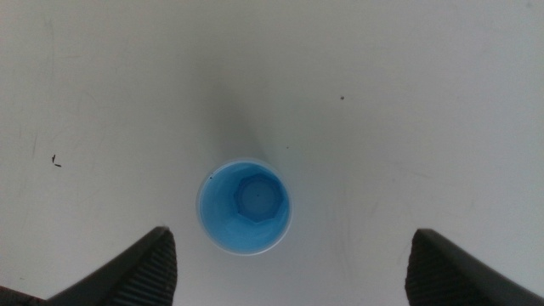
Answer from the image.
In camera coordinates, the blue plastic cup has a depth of 35.0 cm.
